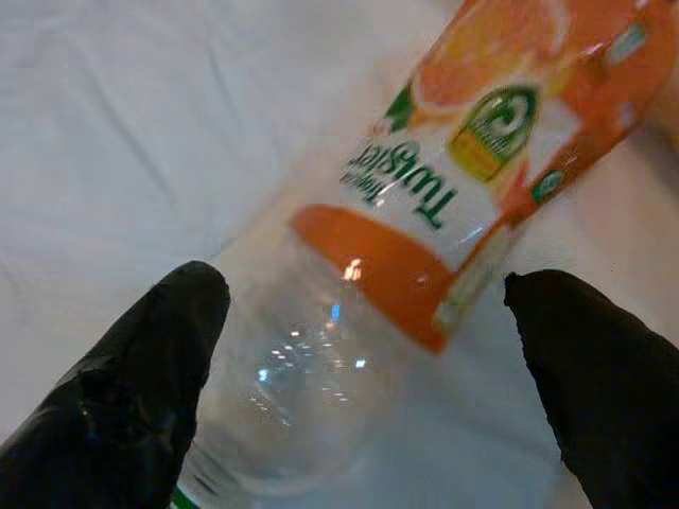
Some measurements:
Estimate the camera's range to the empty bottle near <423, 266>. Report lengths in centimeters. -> Roughly 9.8 centimeters
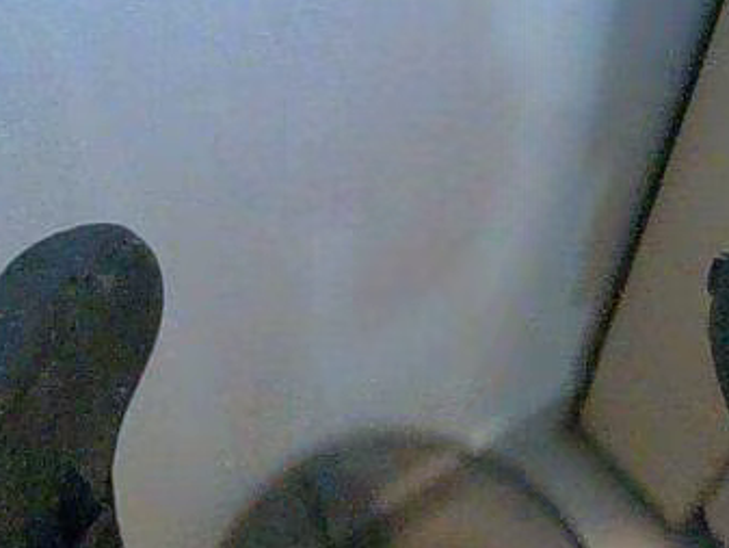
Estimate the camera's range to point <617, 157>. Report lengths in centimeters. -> Roughly 57.4 centimeters
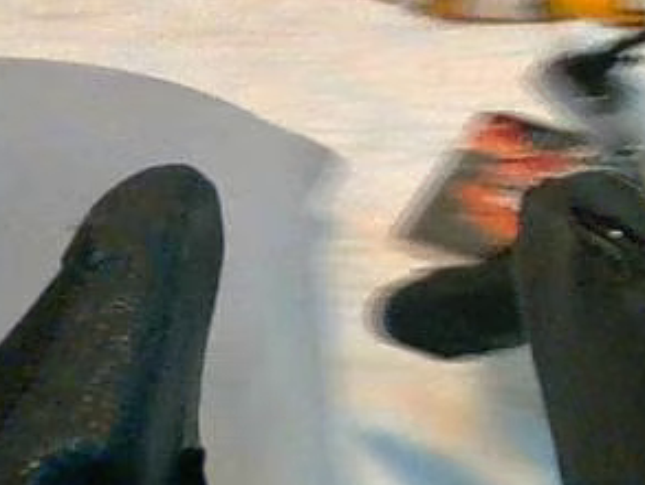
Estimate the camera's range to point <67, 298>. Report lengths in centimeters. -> Roughly 7.5 centimeters
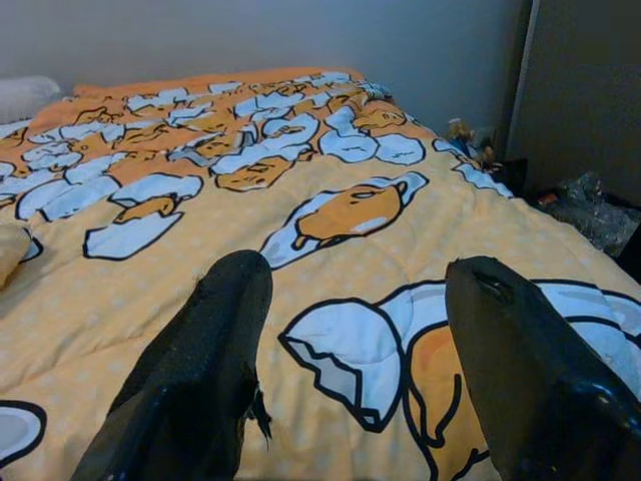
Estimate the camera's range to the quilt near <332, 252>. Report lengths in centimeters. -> Roughly 43.0 centimeters
